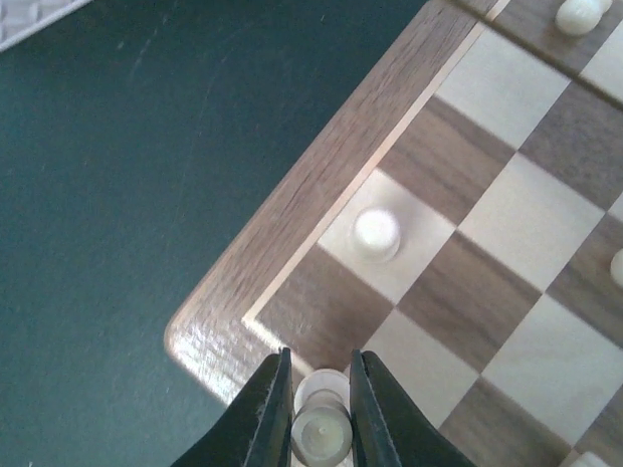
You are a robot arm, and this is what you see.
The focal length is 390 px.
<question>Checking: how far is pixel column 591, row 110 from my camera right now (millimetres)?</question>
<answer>117 millimetres.</answer>
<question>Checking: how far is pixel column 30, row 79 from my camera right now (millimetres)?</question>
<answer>169 millimetres.</answer>
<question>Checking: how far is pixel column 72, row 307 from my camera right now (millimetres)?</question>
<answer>153 millimetres.</answer>
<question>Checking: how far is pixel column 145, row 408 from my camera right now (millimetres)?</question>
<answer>145 millimetres.</answer>
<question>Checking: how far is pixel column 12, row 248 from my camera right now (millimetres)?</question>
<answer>159 millimetres.</answer>
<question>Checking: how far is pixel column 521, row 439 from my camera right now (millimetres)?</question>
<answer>108 millimetres.</answer>
